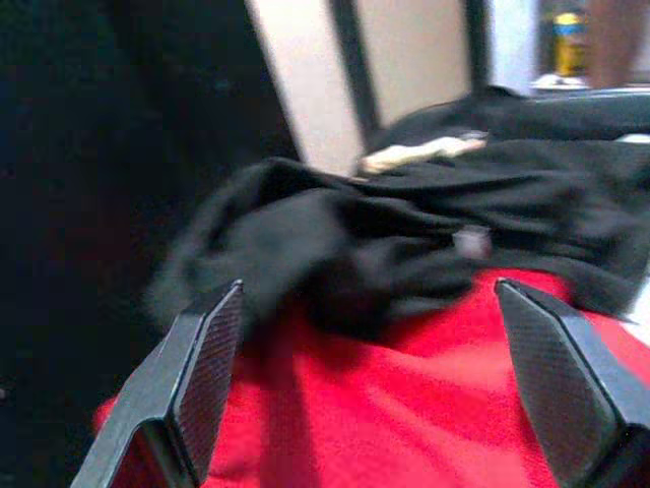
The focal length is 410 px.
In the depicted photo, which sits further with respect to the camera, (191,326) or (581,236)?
(581,236)

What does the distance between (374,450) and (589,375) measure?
76mm

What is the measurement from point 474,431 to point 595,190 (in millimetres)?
165

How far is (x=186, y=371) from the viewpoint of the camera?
0.07 metres

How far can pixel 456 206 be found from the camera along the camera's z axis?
0.694 ft

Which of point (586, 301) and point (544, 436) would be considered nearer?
point (544, 436)

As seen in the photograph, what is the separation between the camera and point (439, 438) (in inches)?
4.94

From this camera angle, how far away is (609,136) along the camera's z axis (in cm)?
25.9

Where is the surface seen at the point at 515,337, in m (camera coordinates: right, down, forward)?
(0.047, 0.024, 0.101)

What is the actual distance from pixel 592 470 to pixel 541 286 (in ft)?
0.36

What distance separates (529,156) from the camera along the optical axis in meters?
0.26

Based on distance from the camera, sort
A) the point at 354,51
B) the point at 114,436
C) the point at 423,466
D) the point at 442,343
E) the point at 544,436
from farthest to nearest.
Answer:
1. the point at 354,51
2. the point at 442,343
3. the point at 423,466
4. the point at 544,436
5. the point at 114,436

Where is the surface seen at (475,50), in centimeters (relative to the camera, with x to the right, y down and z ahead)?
(32.9, -42.0, 89.8)

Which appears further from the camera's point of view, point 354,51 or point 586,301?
point 354,51

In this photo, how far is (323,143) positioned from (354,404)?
2.336 feet

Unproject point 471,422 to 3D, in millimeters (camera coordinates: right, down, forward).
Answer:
(45, 56, 126)

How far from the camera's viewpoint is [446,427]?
12.8 cm

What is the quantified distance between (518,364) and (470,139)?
0.25 metres

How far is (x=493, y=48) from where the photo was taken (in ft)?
2.96

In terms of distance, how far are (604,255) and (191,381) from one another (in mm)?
208

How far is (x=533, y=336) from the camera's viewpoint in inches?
3.58

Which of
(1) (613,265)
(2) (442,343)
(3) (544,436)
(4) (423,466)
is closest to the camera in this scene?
(3) (544,436)

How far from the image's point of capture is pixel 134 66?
0.32 m
